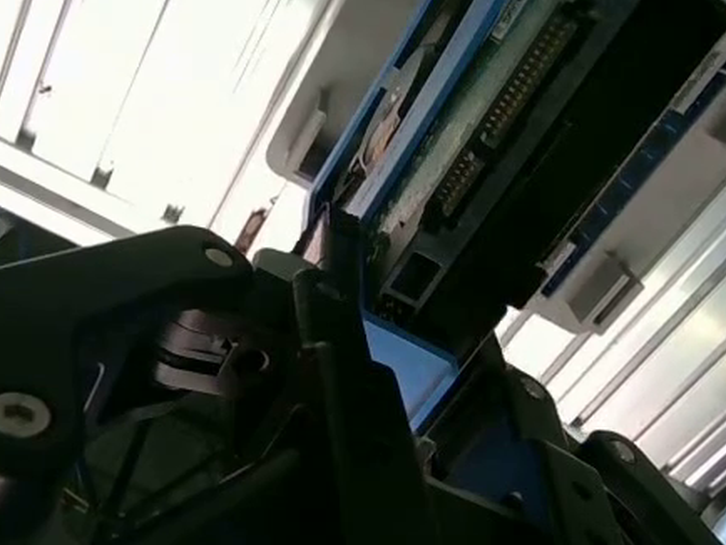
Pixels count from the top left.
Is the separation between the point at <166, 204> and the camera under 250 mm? No
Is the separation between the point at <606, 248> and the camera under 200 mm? No
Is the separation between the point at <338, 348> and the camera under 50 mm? No
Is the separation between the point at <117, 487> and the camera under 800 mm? No
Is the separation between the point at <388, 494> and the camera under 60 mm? No
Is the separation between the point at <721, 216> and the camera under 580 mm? Yes
